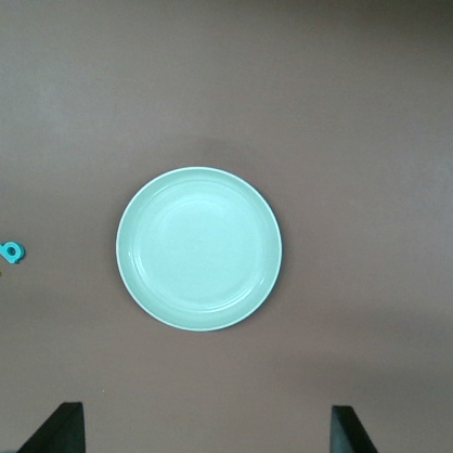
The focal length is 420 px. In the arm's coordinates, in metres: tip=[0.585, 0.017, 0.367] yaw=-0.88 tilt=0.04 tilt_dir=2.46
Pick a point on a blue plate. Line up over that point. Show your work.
Blue plate: pixel (198, 241)
Going straight down, the gripper lands at: (239, 273)
Gap right in the image ≈ -0.049 m
Gap up in the image ≈ 0.041 m
Image right, in the arm's axes = (cos(yaw), sin(yaw)) = (cos(-0.88), sin(-0.88)) = (0.637, -0.771)
Image up, in the arm's axes = (-sin(yaw), cos(yaw)) = (0.771, 0.637)
Move = gap right × image right + gap up × image up = -0.049 × (0.637, -0.771) + 0.041 × (0.771, 0.637) = (0.000, 0.064) m
Goal = tip + move = (0.585, 0.017) + (0.000, 0.064) = (0.585, 0.081) m
Distance to move = √(0.000² + 0.064²) = 0.064 m
Lined up to begin with (within 0.02 m)? 0.064 ≥ 0.02, so no
